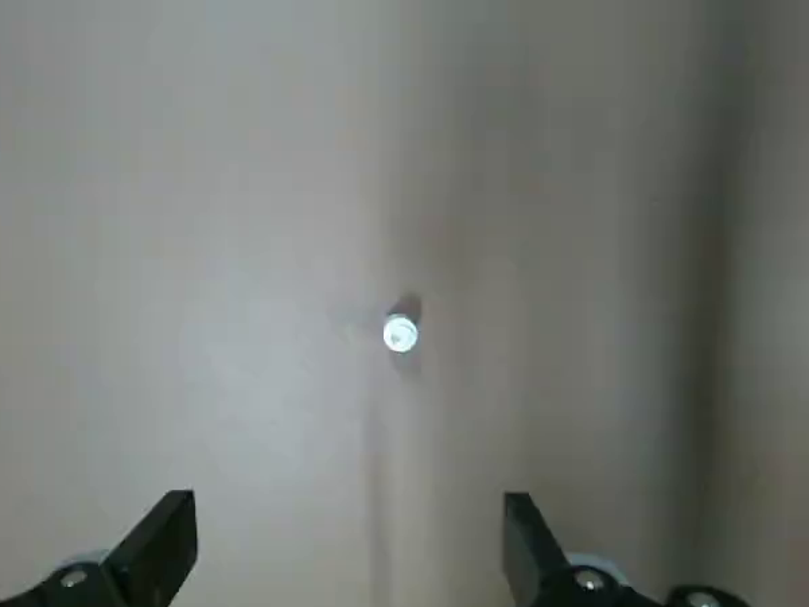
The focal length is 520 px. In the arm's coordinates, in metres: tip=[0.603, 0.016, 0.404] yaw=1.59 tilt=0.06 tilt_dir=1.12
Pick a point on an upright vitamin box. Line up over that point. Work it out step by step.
Upright vitamin box: at (401, 333)
Going straight down, the gripper lands at: (358, 319)
Error right in the picture ≈ 0.042 m
Error up in the picture ≈ -0.007 m
Picture right, in the arm's axes = (cos(yaw), sin(yaw)) = (cos(1.59), sin(1.59)) = (-0.019, 1.000)
Picture up, in the arm's axes = (-sin(yaw), cos(yaw)) = (-1.000, -0.019)
Move = error right · picture right + error up · picture up = 0.042 · (-0.019, 1.000) + (-0.007) · (-1.000, -0.019) = (0.006, 0.042) m
Goal = tip + move = (0.603, 0.016) + (0.006, 0.042) = (0.609, 0.058) m
Distance to move = √(0.006² + 0.042²) = 0.042 m
Lined up before the move (within 0.02 m)? 0.042 ≥ 0.02, so no
